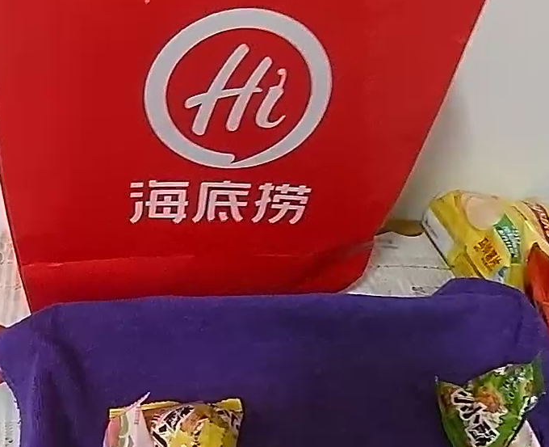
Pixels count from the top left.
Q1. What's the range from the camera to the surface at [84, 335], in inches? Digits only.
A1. 9.8

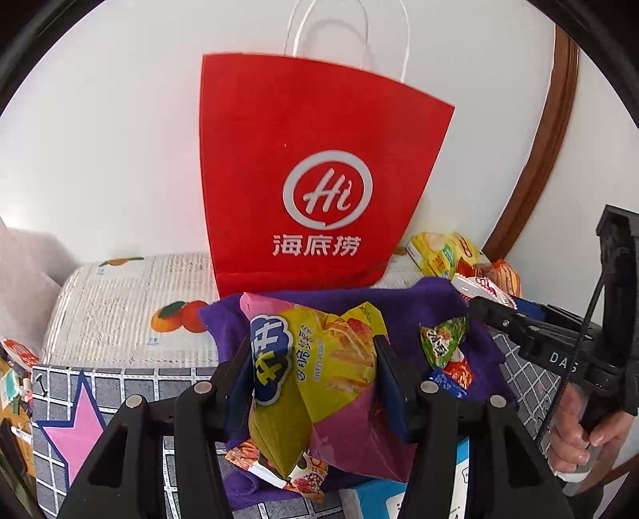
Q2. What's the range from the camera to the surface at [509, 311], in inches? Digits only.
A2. 5.2

